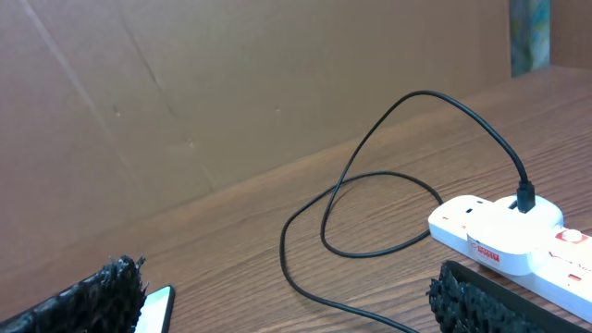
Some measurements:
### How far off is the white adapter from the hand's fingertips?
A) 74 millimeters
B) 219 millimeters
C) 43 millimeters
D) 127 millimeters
B

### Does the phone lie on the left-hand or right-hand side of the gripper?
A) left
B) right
A

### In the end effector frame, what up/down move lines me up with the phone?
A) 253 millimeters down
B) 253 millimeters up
A

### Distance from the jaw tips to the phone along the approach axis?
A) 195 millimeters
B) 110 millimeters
A

